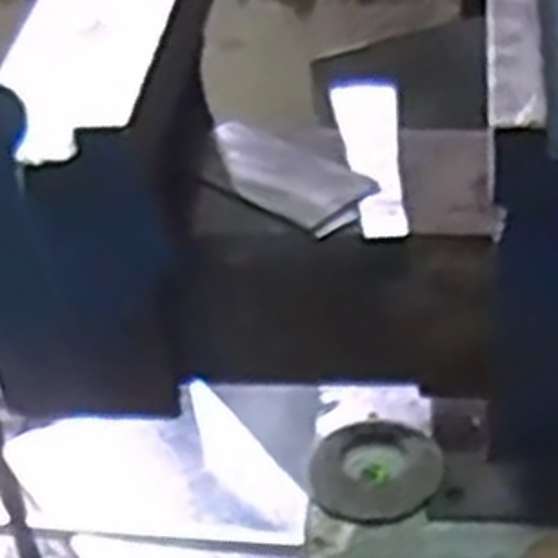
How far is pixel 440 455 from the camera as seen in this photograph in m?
0.731

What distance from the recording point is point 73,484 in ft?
5.048

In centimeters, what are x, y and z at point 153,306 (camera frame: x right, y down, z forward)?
(-6.4, 1.5, 68.5)

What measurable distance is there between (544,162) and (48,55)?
0.795 feet

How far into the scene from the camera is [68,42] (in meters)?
0.636

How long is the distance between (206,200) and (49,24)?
0.112 metres

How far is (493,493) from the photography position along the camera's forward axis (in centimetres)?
71.3

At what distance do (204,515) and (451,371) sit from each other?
82.6 centimetres

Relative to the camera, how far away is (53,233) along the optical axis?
647 millimetres

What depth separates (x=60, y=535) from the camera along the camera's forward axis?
1.434m

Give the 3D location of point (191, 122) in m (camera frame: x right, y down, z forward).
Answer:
(-0.044, -0.080, 0.691)

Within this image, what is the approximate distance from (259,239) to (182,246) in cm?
3.8

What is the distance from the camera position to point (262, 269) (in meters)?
0.670

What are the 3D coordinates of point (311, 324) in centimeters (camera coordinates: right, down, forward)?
(1.8, 2.4, 69.2)

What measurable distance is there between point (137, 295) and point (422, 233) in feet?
0.494

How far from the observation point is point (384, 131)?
0.722m

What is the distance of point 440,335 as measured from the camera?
0.688 m
